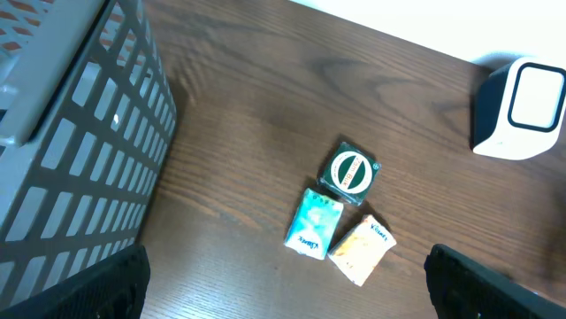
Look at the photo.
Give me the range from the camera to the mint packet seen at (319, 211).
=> ~35.5 centimetres
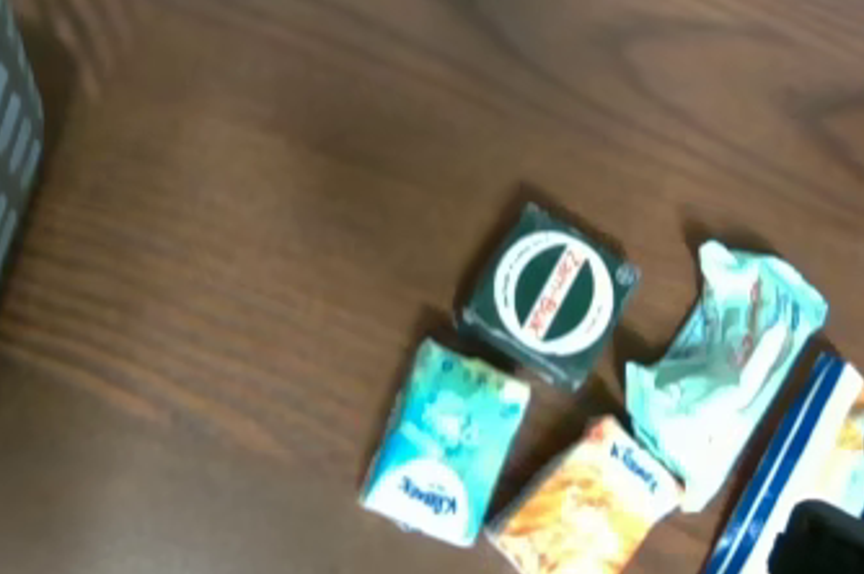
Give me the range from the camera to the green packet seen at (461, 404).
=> ~35.7 centimetres
